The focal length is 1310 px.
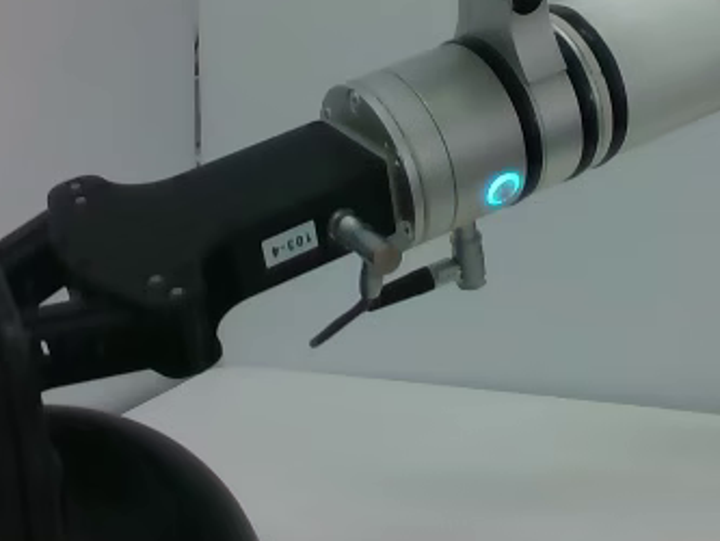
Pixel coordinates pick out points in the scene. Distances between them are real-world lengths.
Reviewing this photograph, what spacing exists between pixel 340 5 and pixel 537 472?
1.130 ft

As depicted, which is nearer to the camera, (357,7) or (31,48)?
(31,48)

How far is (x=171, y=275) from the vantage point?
1.165 ft

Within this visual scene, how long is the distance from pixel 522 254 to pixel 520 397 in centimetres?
9.4

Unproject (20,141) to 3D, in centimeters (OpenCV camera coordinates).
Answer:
(-18.6, -7.1, 72.4)

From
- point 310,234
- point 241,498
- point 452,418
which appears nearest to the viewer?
point 310,234

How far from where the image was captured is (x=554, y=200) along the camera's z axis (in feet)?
2.795

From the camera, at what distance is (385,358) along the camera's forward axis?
912 millimetres

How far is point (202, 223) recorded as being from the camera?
368 millimetres

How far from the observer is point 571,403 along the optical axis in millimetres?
846

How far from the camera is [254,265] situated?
37.8 centimetres

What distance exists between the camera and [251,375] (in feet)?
3.018

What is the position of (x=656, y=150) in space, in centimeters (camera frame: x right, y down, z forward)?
(18.6, -7.6, 82.5)

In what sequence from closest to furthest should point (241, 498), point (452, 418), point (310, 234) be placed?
1. point (310, 234)
2. point (241, 498)
3. point (452, 418)

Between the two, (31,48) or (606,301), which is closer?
(31,48)

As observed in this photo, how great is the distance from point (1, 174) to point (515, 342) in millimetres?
355

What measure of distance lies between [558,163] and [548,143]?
0.010 metres

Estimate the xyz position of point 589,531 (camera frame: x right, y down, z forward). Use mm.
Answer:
(109, 124, 632)

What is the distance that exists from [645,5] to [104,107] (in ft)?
1.452

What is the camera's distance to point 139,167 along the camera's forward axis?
33.36 inches

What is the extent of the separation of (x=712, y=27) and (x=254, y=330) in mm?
545

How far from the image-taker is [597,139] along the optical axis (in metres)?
0.425
